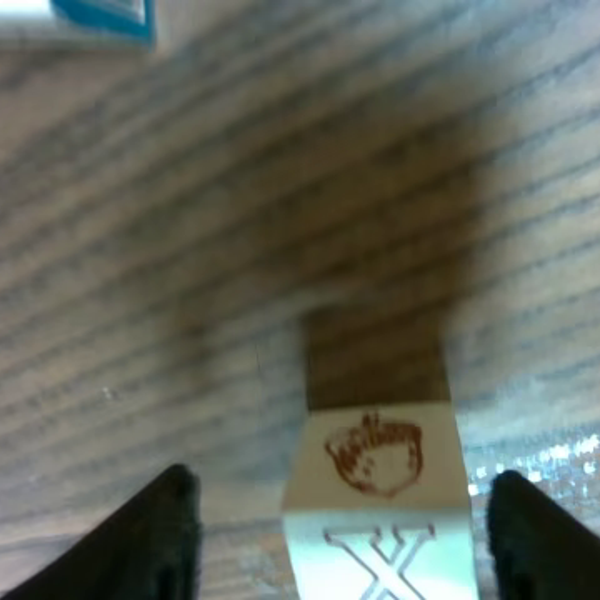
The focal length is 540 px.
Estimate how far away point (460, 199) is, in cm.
9.7
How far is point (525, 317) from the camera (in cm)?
10.4
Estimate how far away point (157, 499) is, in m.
0.077
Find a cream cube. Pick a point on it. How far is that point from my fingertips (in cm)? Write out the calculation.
Where the fingertips would meet: pixel (355, 496), depth ≈ 9.5 cm
Cream cube: pixel (379, 524), depth ≈ 8.4 cm
Ahead = object depth - fingertip depth = 8.4 - 9.5 = -1.1 cm
Right of the fingertips ≈ 0.4 cm
Down from the fingertips ≈ 0.1 cm
Total distance = √(ahead² + right² + down²) = √((-1.1)² + 0.4² + 0.1²) = 1.2 cm
